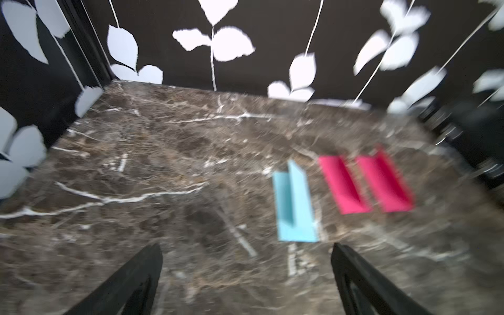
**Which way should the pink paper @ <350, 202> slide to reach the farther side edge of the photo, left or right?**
left

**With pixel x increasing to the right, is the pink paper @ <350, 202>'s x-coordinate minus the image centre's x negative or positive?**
positive

